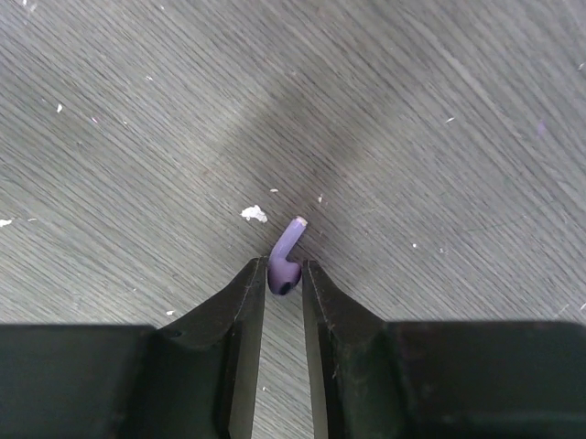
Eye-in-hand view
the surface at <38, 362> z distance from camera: 3.2 cm
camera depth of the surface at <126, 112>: 13.3 cm
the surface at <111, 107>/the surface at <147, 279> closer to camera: The surface at <111, 107>
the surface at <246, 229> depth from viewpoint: 14.9 cm
